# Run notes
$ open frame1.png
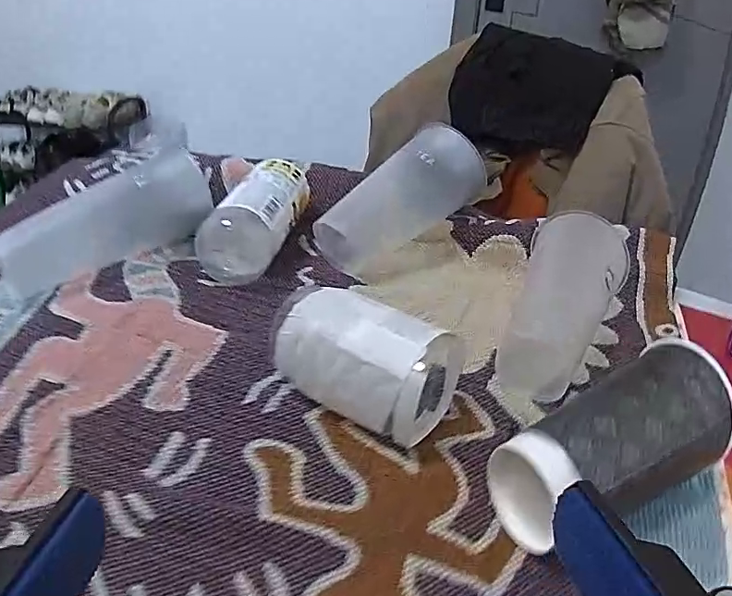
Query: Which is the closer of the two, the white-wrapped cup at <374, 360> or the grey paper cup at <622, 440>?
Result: I'd say the grey paper cup.
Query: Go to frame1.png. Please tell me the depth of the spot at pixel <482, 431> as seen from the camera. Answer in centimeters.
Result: 34.1 cm, roughly.
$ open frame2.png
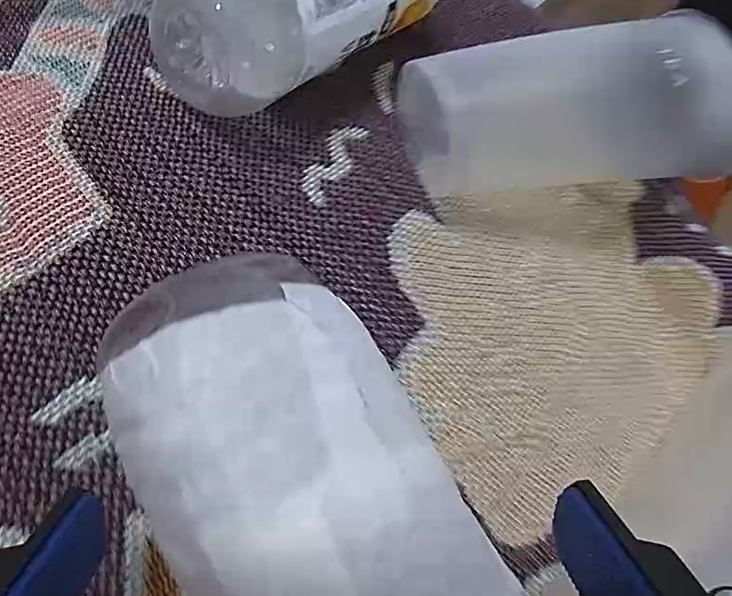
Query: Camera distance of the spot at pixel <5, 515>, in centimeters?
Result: Depth: 12.1 cm.
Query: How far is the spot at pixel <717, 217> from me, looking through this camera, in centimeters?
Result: 58.6 cm.
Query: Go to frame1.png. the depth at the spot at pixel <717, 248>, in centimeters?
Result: It's roughly 147.4 cm from the lens.
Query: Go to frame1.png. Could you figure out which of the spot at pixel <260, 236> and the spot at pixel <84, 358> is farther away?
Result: the spot at pixel <260, 236>
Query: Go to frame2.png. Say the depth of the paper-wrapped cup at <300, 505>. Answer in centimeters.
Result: About 9.4 cm from the camera.
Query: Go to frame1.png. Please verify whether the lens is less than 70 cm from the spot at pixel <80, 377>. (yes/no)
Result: yes
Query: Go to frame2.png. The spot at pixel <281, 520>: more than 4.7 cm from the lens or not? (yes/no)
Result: yes
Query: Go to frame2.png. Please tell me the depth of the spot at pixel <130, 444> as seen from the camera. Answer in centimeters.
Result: Close to 10.2 cm.
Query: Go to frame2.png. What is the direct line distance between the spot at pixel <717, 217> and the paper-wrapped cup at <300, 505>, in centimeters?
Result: They're about 67.2 cm apart.
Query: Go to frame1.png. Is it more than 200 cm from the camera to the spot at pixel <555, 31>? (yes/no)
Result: no
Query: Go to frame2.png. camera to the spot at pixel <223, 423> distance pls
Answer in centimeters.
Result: Roughly 9.8 cm from the viewpoint.
